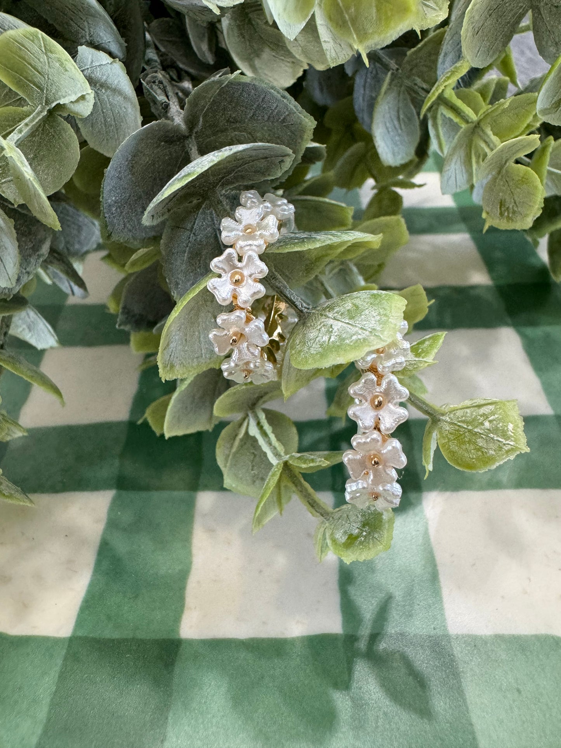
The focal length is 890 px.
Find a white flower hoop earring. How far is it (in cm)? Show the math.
Pixel: (248, 287)
Endpoints: (239, 381), (254, 190)
Size in pixels = sqrt((254 - 239)^2 + (381 - 190)^2) = 192 px
Actual size: about 2.9 cm
Depth = focal length * actual size / size in pixels = 890 * 2.9 / 192 = 13.4 cm
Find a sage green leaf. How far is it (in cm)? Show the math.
Pixel: (218, 174)
Endpoints: (145, 212), (287, 149)
Size in pixels = sqrt((287 - 145)^2 + (212 - 149)^2) = 155 px
Actual size: about 2.4 cm
Depth = focal length * actual size / size in pixels = 890 * 2.4 / 155 = 13.8 cm
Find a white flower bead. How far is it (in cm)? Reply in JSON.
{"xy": [374, 458], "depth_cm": 13.0}
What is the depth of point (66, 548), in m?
0.193
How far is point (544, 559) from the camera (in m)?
0.185
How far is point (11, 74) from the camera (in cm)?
12.6
